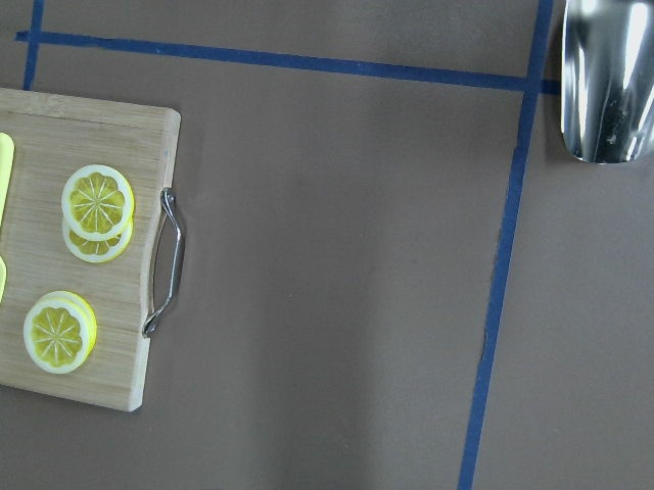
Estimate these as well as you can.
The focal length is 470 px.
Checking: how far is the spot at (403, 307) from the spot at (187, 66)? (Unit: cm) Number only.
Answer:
26
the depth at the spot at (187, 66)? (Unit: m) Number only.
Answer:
0.38
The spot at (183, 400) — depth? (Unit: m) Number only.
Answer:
0.39
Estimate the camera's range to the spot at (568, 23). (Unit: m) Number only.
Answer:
0.32
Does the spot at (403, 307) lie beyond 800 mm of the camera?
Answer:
No
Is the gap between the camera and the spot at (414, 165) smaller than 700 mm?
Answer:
Yes
